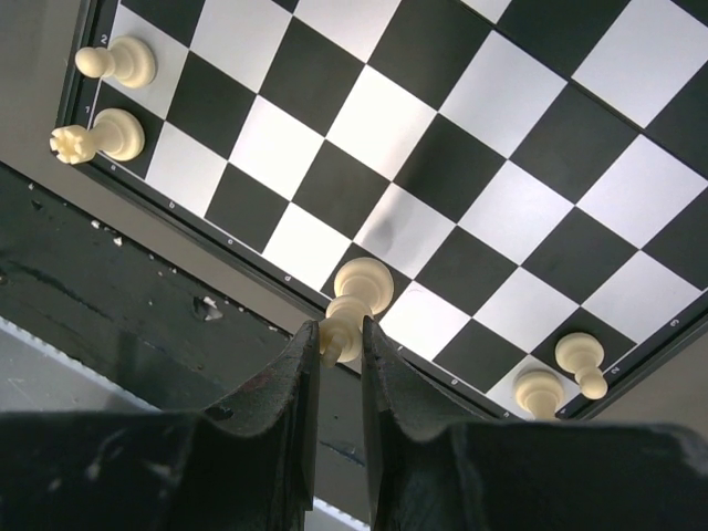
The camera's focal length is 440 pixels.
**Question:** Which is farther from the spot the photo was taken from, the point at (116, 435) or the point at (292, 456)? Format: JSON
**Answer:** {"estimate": "point at (292, 456)"}

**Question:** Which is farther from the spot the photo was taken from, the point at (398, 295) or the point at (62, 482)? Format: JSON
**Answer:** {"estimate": "point at (398, 295)"}

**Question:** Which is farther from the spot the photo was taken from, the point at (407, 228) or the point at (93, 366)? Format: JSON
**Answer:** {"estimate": "point at (93, 366)"}

